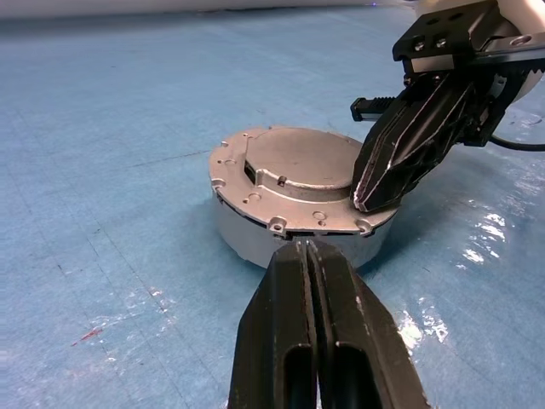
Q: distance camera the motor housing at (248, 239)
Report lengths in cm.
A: 14.1 cm.
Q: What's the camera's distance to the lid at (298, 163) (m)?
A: 0.158 m.
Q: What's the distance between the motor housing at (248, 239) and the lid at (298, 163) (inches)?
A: 1.7 in.
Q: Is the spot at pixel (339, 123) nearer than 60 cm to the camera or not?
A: Yes.
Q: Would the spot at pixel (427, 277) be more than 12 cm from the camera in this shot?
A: Yes.
